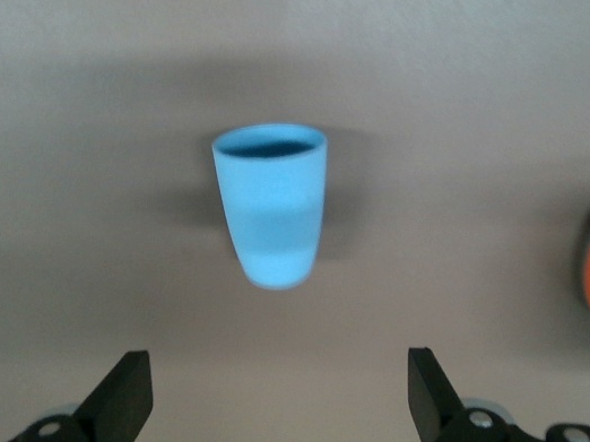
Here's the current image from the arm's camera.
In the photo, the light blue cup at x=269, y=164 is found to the left of the gripper.
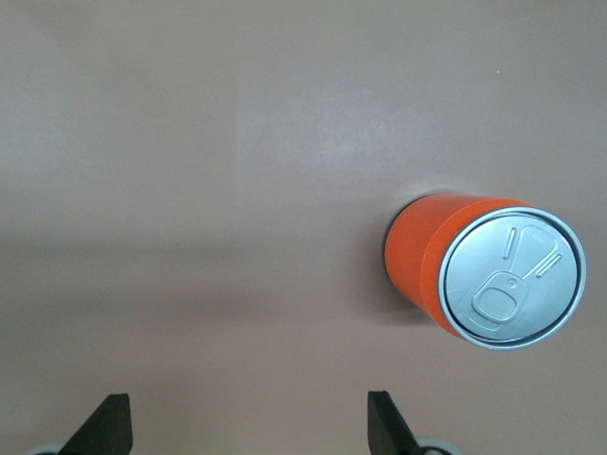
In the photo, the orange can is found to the right of the gripper.
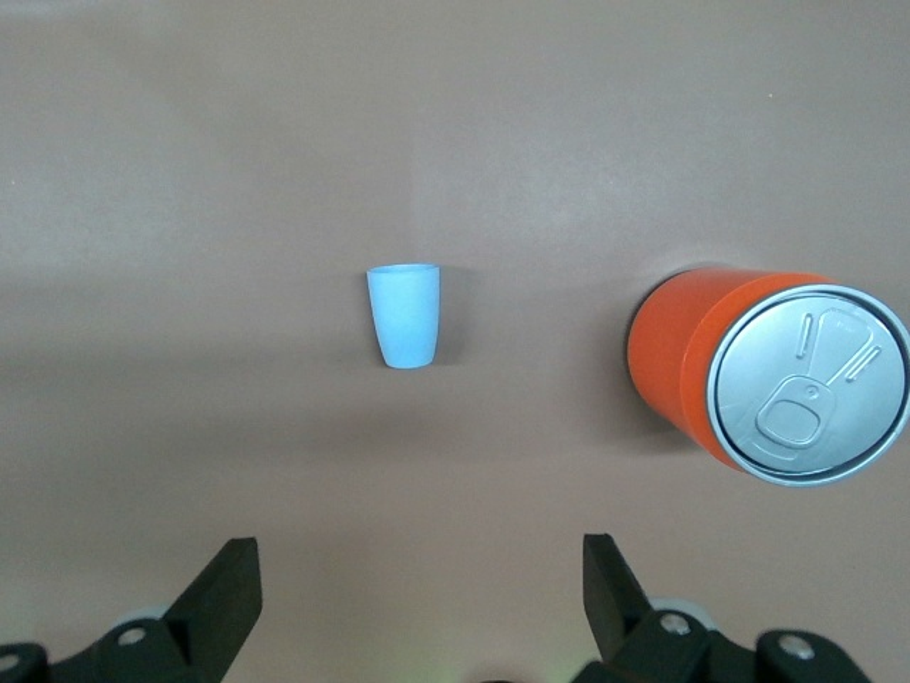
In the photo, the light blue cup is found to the left of the gripper.
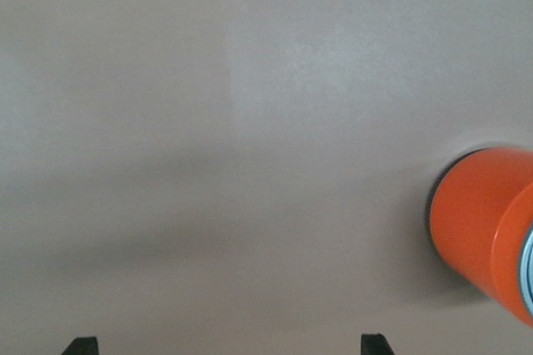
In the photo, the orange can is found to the right of the gripper.
